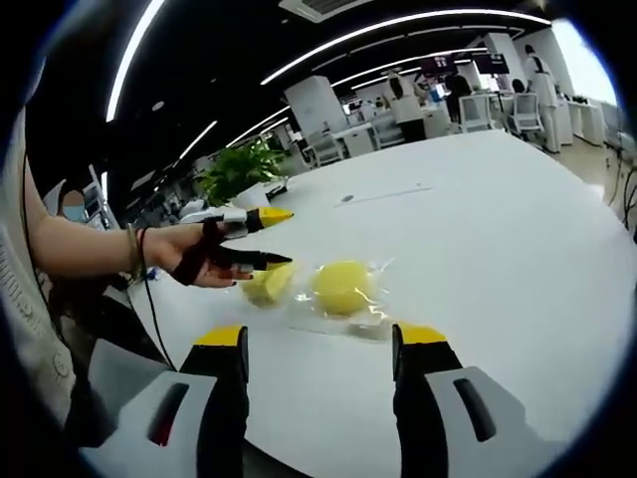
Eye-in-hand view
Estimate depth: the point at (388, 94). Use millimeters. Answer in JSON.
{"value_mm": 2183}
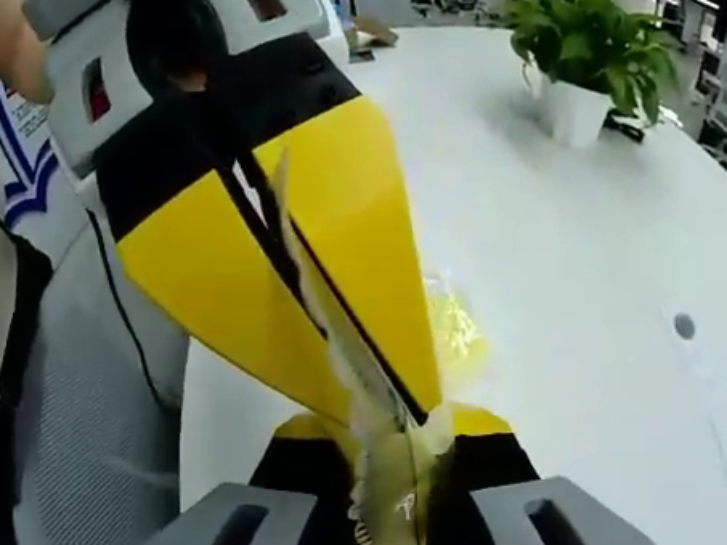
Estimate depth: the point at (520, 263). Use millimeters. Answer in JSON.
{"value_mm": 381}
